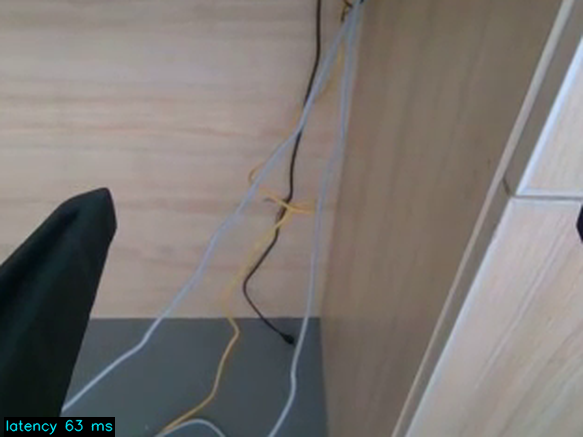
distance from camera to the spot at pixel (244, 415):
104.7 cm
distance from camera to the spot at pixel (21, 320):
9.0 cm
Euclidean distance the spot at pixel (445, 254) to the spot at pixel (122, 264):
74.3 cm
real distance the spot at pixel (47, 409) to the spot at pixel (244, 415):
100.2 cm
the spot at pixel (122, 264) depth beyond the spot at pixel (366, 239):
33.5 cm
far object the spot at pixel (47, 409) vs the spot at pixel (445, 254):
The spot at pixel (445, 254)
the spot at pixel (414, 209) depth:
51.8 cm
